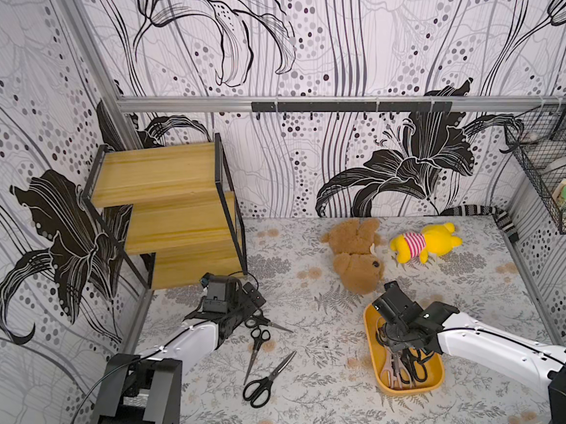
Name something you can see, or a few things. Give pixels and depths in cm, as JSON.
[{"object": "yellow plush toy", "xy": [405, 247], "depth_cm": 107.3}, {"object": "wooden shelf black frame", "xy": [184, 228], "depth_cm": 98.8}]
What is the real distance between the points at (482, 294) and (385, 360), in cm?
37.7
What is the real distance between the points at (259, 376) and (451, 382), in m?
0.476
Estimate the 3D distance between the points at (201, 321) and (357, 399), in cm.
43.6
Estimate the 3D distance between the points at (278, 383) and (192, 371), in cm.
22.0
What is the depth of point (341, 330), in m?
0.974
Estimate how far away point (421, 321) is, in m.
0.619
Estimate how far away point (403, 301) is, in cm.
68.7
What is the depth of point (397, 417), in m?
0.827
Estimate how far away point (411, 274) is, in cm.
108.7
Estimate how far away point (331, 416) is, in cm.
83.0
